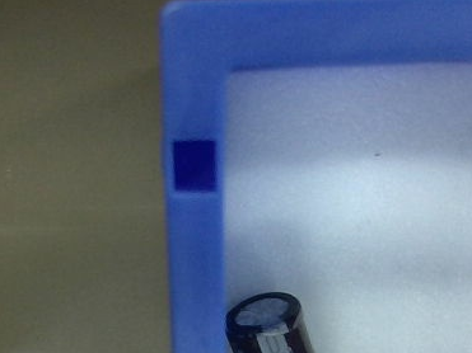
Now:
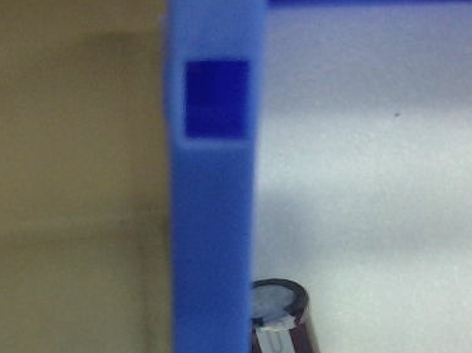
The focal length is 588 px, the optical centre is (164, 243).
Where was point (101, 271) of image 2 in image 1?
hidden
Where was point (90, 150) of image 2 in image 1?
hidden
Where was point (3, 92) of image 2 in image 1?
[142, 100]
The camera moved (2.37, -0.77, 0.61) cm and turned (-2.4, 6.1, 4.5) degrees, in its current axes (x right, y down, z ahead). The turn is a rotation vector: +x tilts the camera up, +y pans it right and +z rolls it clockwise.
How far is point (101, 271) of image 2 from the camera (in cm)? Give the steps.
In image 1: hidden, so can't triangulate
Estimated depth ≈ 26.1 cm
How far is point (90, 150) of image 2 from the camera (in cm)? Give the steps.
In image 1: hidden, so can't triangulate
Estimated depth ≈ 24.0 cm
